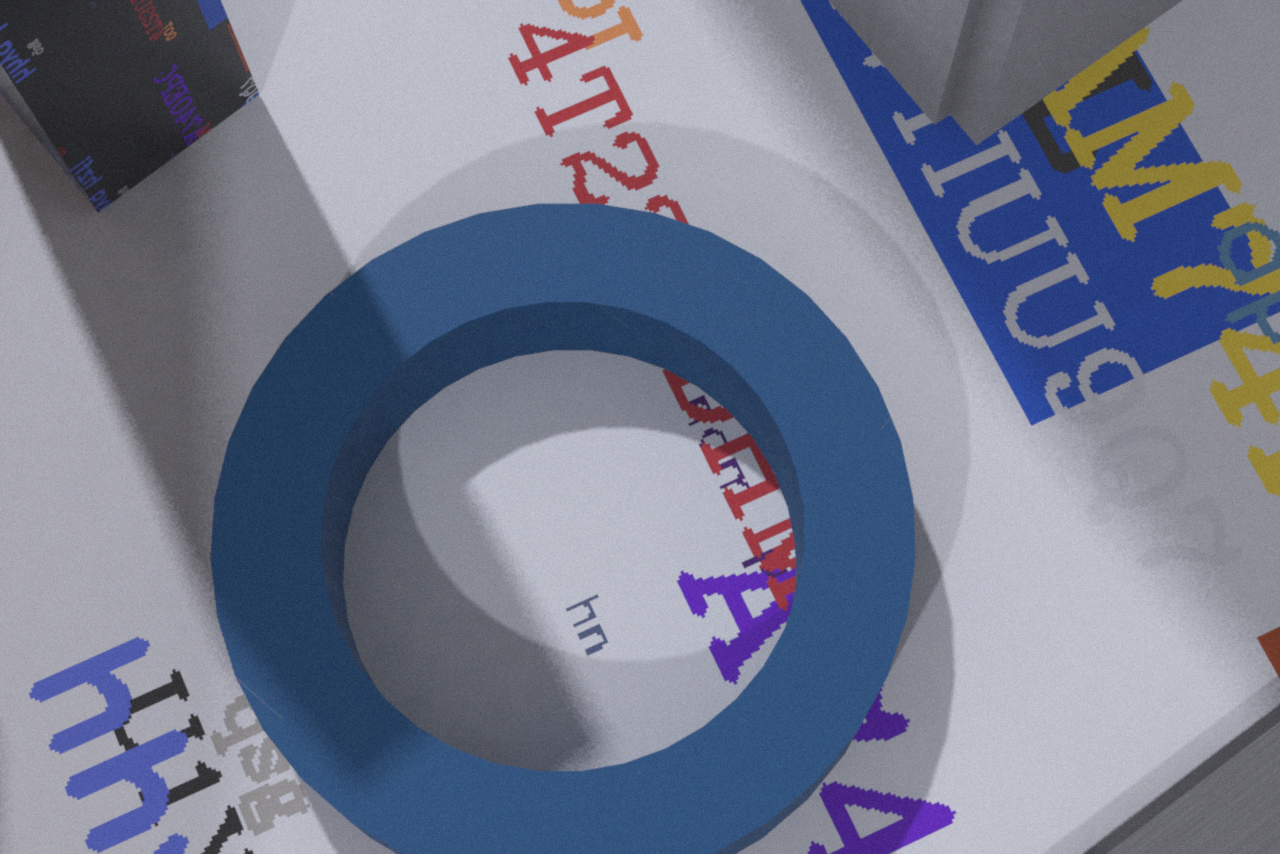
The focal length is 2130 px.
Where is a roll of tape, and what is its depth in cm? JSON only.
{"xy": [492, 317], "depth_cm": 34.7}
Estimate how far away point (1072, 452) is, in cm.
36.2
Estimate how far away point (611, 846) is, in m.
0.320
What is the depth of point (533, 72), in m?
0.385
